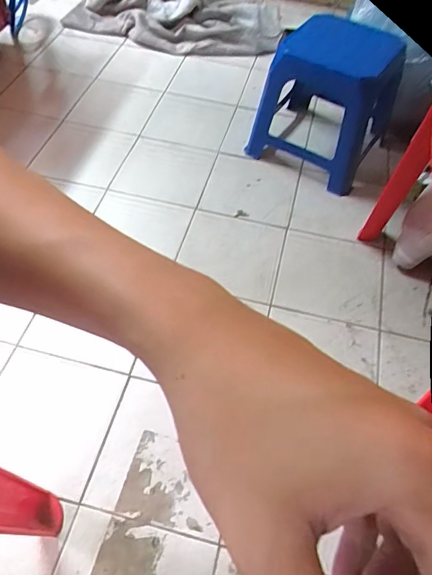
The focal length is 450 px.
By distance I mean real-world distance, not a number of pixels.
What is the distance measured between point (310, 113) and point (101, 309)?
1012mm

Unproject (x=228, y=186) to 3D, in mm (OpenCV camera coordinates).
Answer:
(27, -212, 948)

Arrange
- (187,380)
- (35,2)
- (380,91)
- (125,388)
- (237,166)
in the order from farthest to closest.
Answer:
(35,2) > (237,166) > (380,91) > (125,388) > (187,380)

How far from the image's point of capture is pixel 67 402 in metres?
0.749

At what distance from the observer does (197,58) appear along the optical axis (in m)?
1.176

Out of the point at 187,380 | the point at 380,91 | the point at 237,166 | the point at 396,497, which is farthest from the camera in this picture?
the point at 237,166

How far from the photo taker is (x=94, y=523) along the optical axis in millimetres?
609

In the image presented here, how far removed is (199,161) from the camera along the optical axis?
100.5 cm

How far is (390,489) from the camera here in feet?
0.408

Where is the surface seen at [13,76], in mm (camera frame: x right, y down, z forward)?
(-529, -552, 1176)

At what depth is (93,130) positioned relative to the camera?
3.472 feet

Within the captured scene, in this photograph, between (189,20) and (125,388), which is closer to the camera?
(125,388)

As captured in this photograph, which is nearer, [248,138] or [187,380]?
[187,380]

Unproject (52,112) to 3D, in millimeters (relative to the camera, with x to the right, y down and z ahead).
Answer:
(-387, -415, 1067)

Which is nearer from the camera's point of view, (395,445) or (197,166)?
(395,445)

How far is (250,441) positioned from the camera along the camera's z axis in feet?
0.450

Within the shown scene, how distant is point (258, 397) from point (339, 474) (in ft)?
0.105

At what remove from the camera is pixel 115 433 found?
0.682m

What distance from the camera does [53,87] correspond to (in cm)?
111.1

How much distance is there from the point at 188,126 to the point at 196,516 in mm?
891

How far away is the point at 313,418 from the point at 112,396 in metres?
0.647

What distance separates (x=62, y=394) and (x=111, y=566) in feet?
0.908

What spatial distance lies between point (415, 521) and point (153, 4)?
4.369ft
